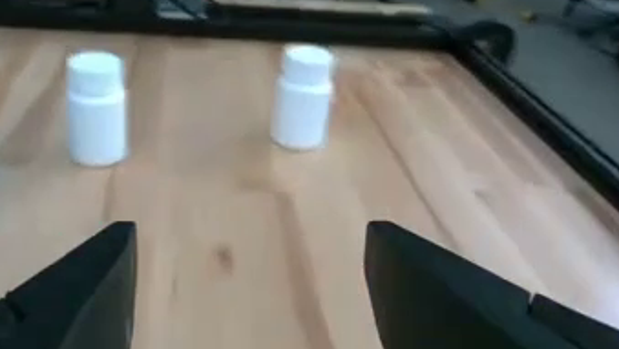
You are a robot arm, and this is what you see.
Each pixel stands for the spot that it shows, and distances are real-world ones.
Question: How far is point <143, 240> located from point <94, 41>? Roughly is fine. Spell it out.
Answer: thirty-three centimetres

Question: Along the viewing direction, how far away is point <94, 291>? Roughly is fine. Spell it out.
Answer: seven centimetres

Question: If you measured straight from point <94, 291> to point <532, 4> with a ruler, what would you get? Roughly is fine. Spell it out.
Answer: four hundred fifty-six centimetres

Question: Give me the range from the camera to point <240, 130>. Roughly is fine. Spell it out.
Answer: forty-seven centimetres

Question: What's farther from the viewpoint: point <499, 295> or point <94, 41>?
Answer: point <94, 41>

Question: Depth reading at point <143, 240>? Roughly is fine. Spell it out.
Answer: thirty-four centimetres

Question: From the viewpoint of this shot, is point <52, 306> under 4 centimetres away? (Y/N)
Answer: N

Question: Distance of point <532, 4> from camera < 900 centimetres? (Y/N)
Answer: Y

